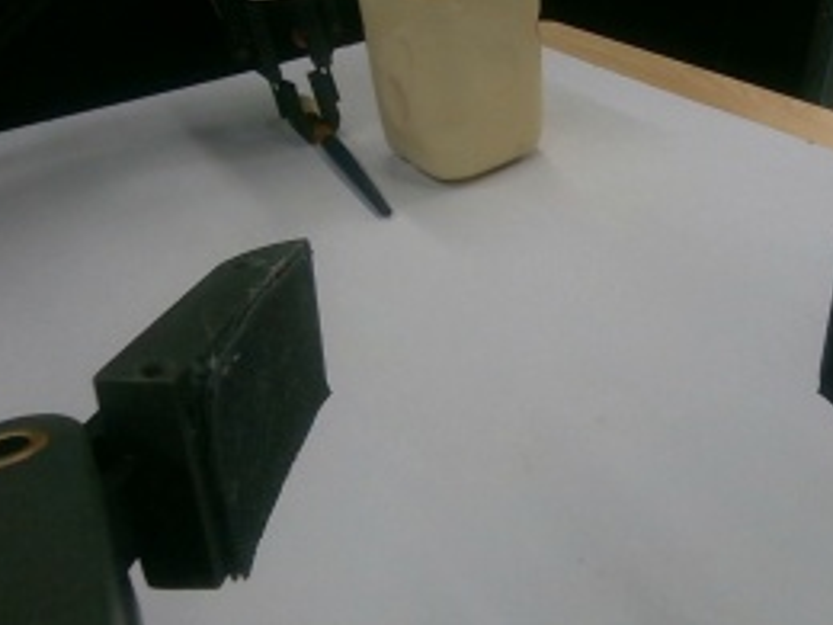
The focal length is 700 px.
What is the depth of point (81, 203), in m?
0.43
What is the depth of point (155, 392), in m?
0.07
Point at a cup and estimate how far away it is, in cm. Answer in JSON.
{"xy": [446, 1], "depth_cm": 35.0}
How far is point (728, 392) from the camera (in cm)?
27.3
